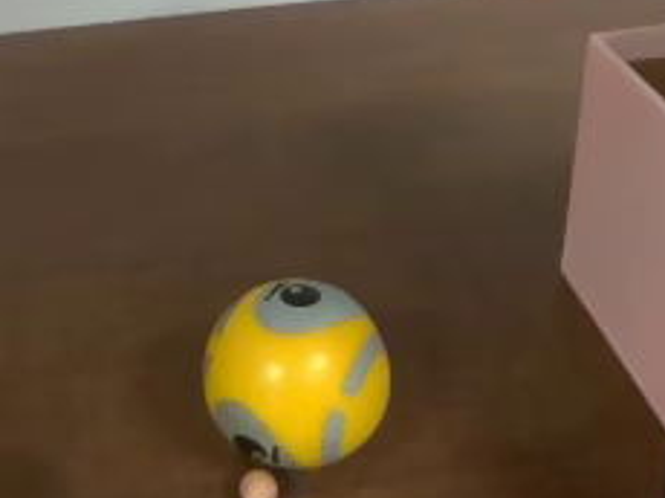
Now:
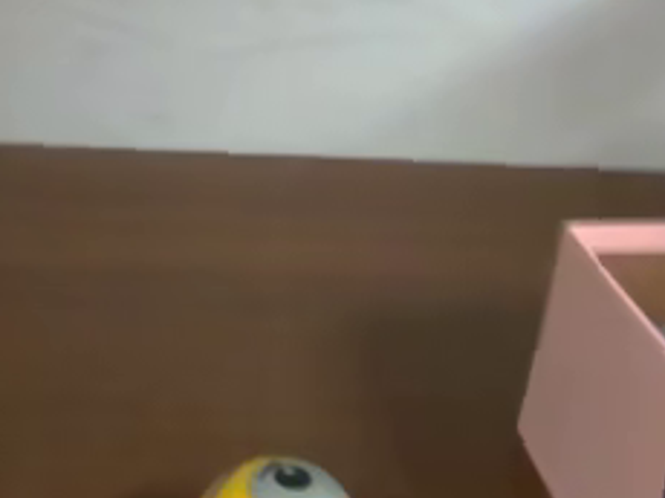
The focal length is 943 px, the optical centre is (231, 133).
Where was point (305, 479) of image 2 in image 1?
[313, 295]
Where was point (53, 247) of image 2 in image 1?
[42, 125]
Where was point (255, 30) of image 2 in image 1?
out of view
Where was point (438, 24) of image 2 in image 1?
out of view
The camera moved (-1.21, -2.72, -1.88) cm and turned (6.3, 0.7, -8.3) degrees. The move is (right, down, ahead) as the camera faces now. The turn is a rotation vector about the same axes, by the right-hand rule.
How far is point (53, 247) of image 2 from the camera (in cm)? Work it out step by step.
In image 1: (42, 125)
Lens distortion: small
With the camera's turn undone = (42, 125) rotated by (-6.3, -0.7, 8.3) degrees = (25, 200)
Shift in y = 200 − 247 = -47 px
Pixels from centre = 200 − 133 = 67 px
Depth = (focal length × move down − pixels from centre × move ahead) ÷ shift = (943 × (-2.72) − 67 × (-1.88)) ÷ (-47) = (-2564.96 − (-125.96)) ÷ (-47) = -2439 ÷ (-47) = 51.9 cm
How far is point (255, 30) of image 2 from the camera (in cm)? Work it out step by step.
In image 1: out of view, so can't triangulate
Depth by eye ≈ 61.4 cm
